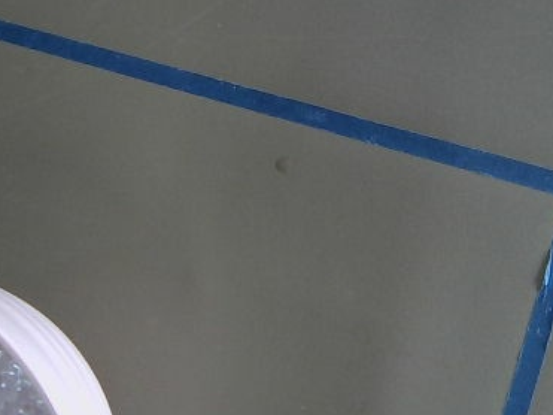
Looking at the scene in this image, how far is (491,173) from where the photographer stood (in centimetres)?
30.2

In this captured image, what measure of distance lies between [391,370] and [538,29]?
0.544 feet

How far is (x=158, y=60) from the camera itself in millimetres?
329

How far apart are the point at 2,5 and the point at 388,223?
0.219 m

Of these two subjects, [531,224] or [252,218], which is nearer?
[531,224]

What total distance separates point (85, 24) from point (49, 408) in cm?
18.3

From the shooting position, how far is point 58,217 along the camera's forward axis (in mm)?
342

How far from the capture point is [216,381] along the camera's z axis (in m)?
0.331

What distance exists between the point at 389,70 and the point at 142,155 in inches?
4.89

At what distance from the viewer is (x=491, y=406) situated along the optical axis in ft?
1.011

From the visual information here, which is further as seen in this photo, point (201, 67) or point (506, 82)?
point (201, 67)

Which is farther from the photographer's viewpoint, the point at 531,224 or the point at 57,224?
the point at 57,224

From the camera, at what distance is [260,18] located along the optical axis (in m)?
0.318

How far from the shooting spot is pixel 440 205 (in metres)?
0.307

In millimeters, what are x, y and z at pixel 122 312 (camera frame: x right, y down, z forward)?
(-73, 50, 338)

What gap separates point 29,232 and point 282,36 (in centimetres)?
15.7

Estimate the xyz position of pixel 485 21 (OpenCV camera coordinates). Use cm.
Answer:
(9.3, -8.3, 29.9)

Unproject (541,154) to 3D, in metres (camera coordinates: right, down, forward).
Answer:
(0.117, -0.023, 0.298)

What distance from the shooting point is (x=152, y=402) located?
0.337 m

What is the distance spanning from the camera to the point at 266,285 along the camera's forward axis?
0.324m

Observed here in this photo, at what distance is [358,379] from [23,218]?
180mm
